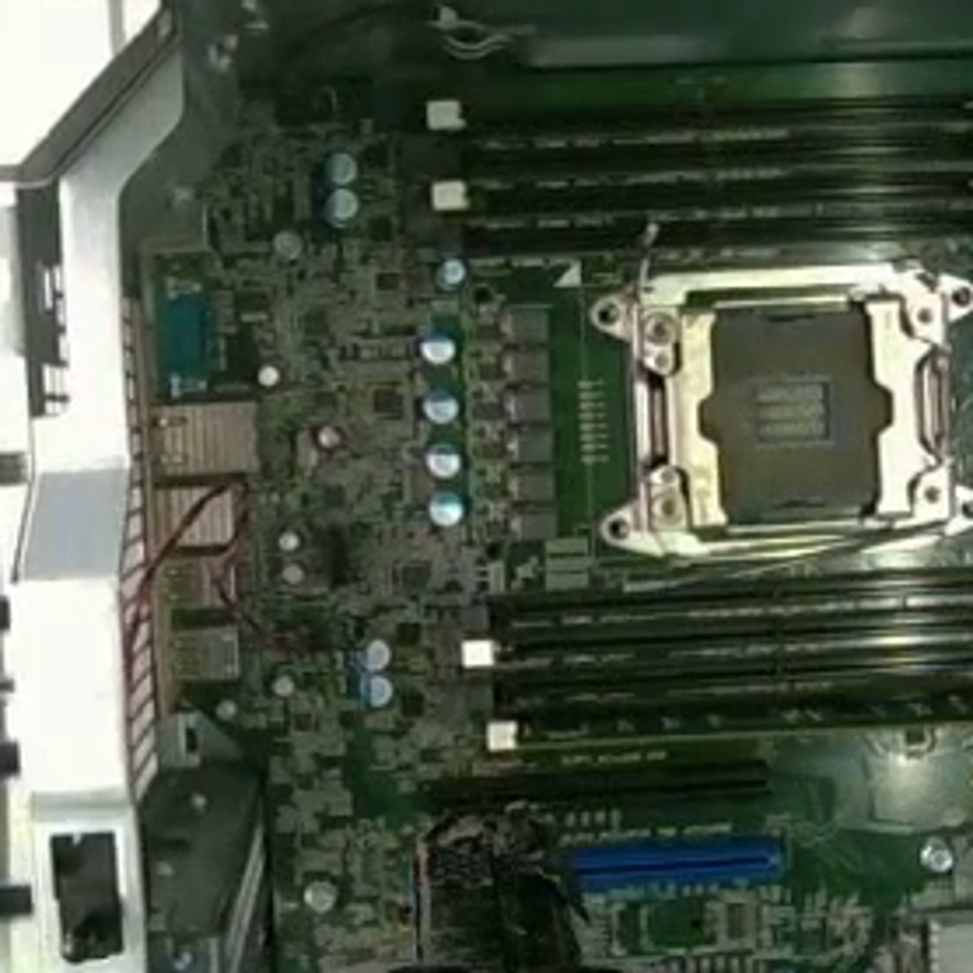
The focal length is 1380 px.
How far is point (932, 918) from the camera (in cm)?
36.5
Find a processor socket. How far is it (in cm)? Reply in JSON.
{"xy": [792, 386], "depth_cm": 35.9}
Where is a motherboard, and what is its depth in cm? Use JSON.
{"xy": [722, 498], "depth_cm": 35.9}
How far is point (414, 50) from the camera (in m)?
0.325
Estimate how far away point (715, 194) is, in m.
0.357
